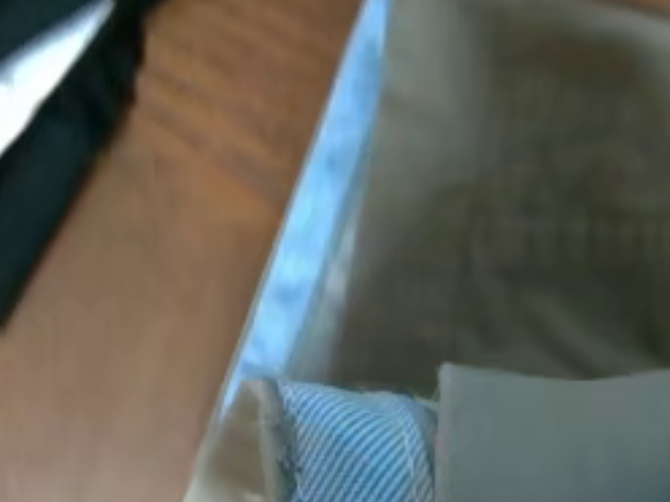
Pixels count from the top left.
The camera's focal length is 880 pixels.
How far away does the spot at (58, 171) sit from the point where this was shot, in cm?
26.0 cm.
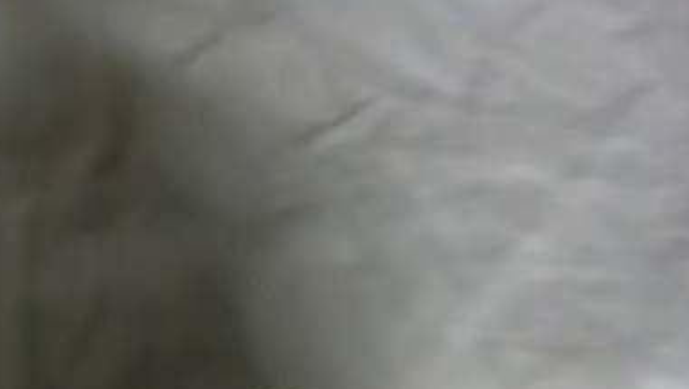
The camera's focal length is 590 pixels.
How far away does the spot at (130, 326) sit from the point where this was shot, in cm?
12.8 cm.
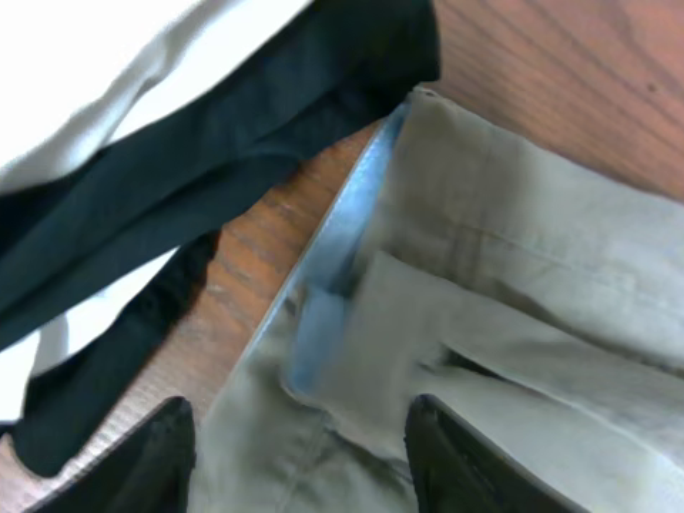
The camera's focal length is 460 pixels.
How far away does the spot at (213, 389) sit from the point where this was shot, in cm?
18.0 cm.
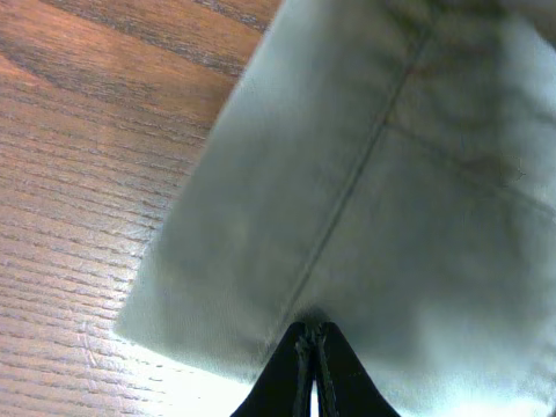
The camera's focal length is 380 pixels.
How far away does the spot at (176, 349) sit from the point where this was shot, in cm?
12.2 cm.
